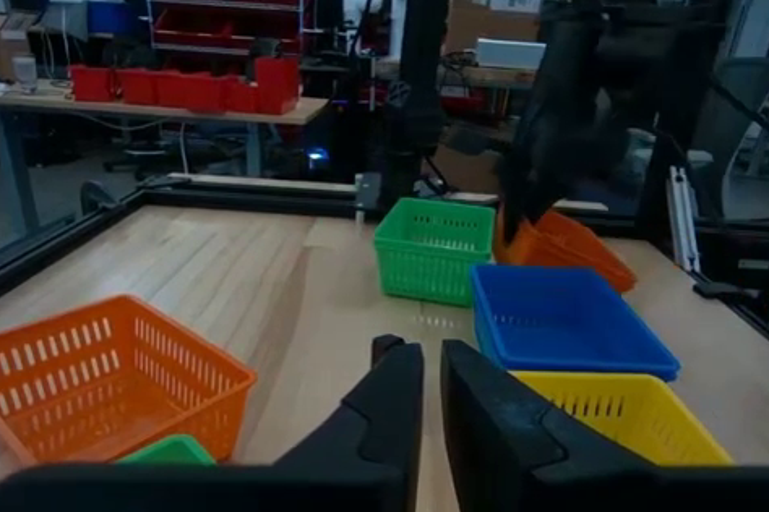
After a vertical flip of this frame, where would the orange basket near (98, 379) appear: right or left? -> Left
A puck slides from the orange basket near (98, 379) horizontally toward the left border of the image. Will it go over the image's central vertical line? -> No
